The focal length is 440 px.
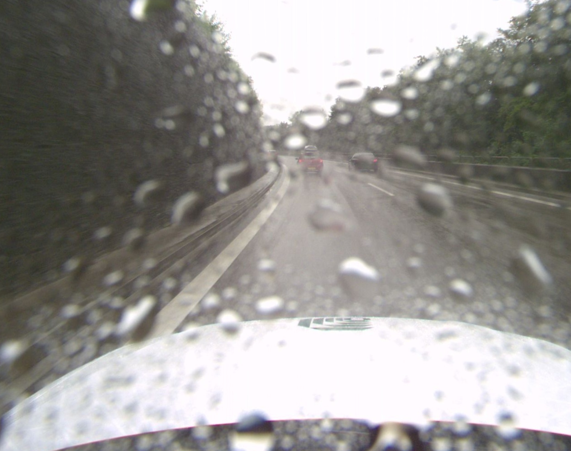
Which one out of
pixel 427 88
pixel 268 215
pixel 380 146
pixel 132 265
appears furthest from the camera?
pixel 380 146

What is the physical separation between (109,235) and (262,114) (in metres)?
44.3

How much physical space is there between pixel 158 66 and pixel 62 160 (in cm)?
520

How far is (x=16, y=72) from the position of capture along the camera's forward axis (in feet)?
17.5

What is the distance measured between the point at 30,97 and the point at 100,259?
7.11 ft

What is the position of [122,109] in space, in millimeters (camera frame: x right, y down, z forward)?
(-2864, -2065, 7966)

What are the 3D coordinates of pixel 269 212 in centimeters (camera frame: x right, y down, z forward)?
(-37, -36, 1152)

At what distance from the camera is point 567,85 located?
104 ft

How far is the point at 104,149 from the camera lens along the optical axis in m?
6.91

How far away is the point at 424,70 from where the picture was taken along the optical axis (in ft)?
206

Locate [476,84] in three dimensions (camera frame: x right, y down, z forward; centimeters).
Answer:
(2020, -1453, 4327)

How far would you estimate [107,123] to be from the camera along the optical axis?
285 inches

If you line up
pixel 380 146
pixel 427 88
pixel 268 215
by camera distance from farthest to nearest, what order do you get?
1. pixel 380 146
2. pixel 427 88
3. pixel 268 215

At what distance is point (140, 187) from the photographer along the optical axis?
794cm

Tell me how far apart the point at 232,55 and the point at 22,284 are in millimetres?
17990

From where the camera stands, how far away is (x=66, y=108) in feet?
20.1

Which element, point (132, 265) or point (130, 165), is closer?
point (132, 265)

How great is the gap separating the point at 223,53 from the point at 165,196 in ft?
44.1

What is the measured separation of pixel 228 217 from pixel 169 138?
217cm

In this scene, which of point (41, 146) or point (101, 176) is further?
point (101, 176)

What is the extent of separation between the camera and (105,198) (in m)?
6.69

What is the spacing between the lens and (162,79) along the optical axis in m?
10.5

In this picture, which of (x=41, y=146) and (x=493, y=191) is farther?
(x=493, y=191)
